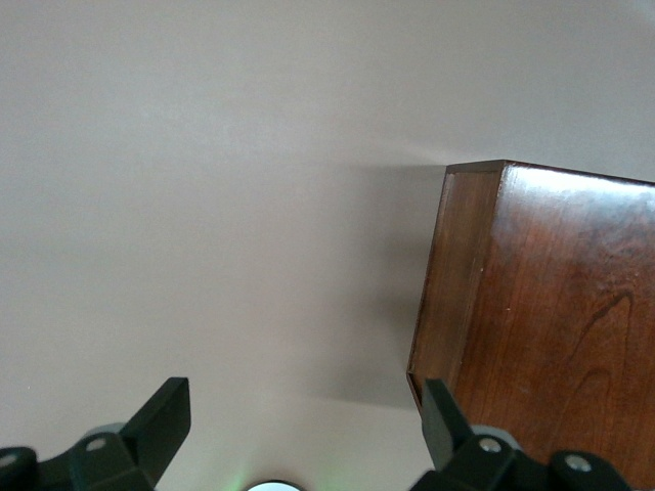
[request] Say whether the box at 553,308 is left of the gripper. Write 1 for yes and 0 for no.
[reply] 0
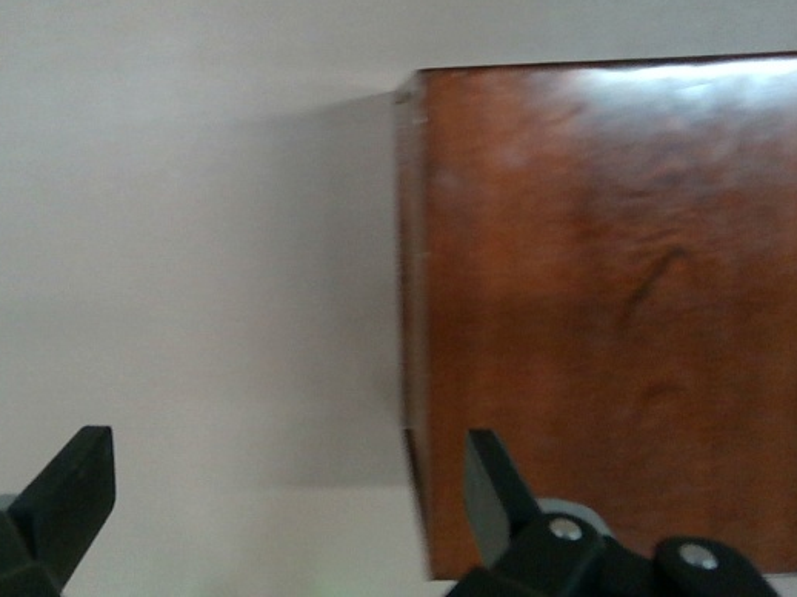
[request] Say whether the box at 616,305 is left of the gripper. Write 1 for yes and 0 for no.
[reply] 0
